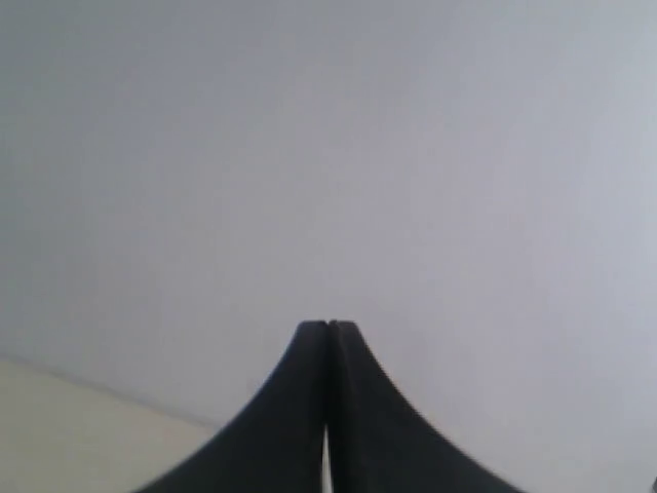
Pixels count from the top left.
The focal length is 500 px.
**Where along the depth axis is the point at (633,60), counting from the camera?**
46.5 cm

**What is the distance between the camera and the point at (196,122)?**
50.4 cm

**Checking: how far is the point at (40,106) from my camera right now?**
51.2 cm

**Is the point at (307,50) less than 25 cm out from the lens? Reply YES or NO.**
NO

